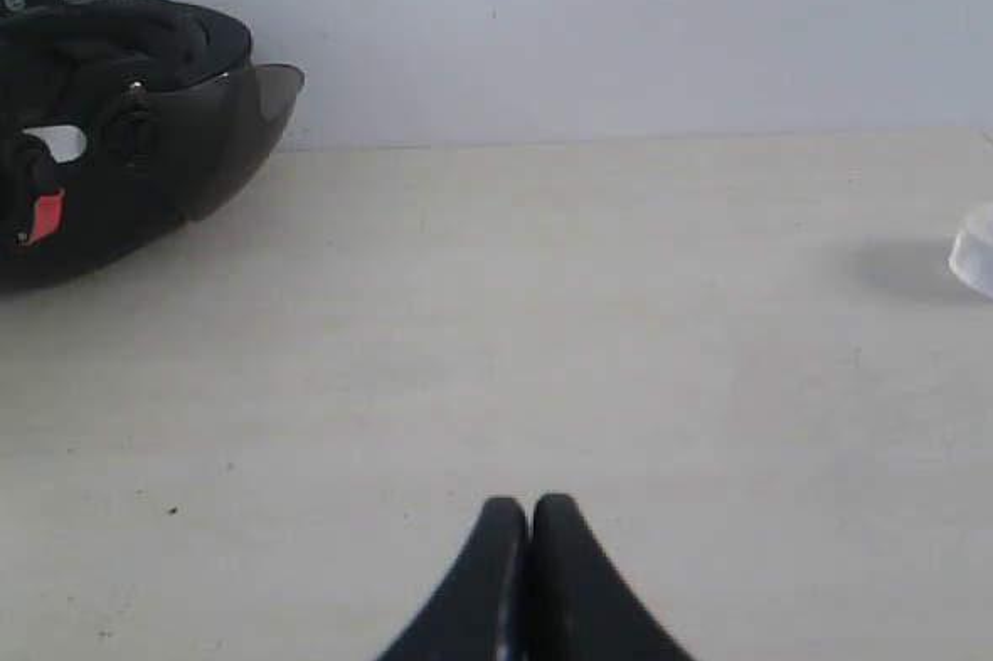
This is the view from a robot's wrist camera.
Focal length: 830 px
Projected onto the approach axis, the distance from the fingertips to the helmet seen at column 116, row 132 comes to 34.4 cm.
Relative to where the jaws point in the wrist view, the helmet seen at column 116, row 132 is 2.1 cm up.
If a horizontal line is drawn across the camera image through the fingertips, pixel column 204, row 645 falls below it.
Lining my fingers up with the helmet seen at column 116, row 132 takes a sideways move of 21.2 cm to the left.
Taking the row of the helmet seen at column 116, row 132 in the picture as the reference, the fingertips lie below it.
